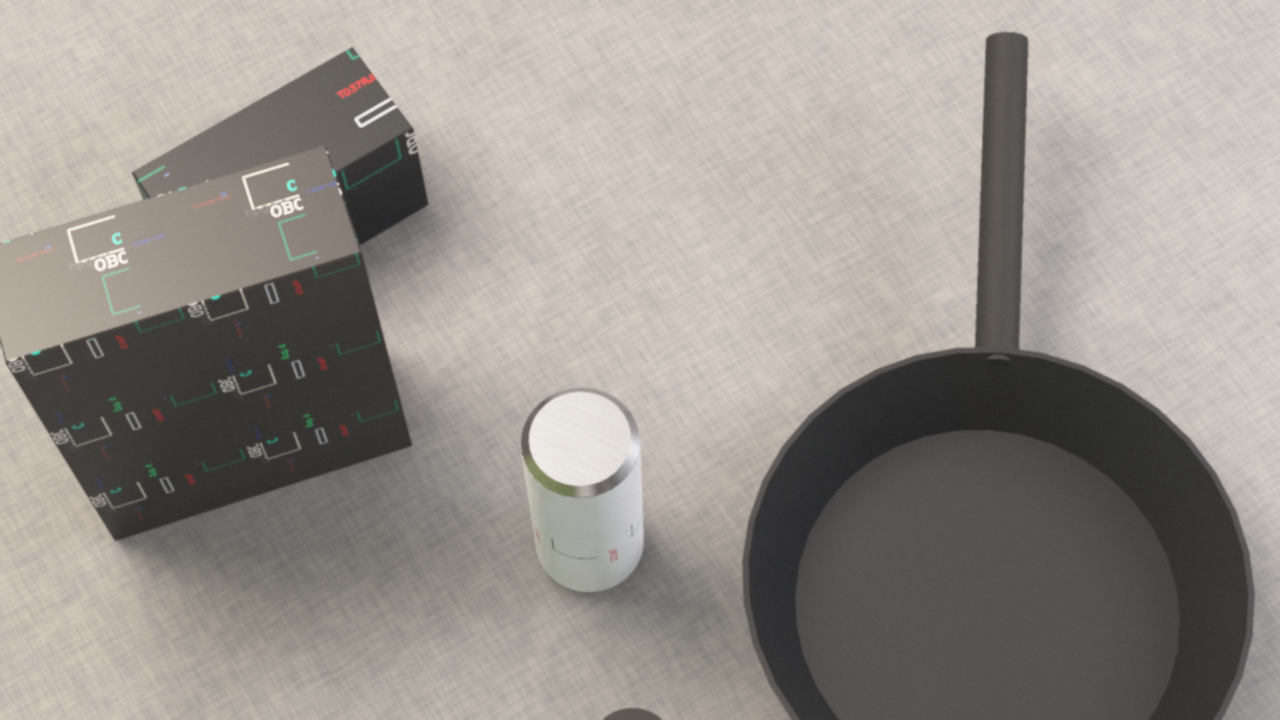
how far away is the pan at pixel (996, 523) from the camera in this shot
(in m) Round it. Leave out the unit.
1.16
Of the two, the box at pixel (203, 343) and the surface at (568, 249), which one is farther back?
surface at (568, 249)
How far does the camera sit from the can at pixel (584, 488), in m? Round it. Leave out the unit.
1.03
Could you estimate how far the surface at (203, 494) is from the camera, in m? Round it. Leave out the unit.
1.15
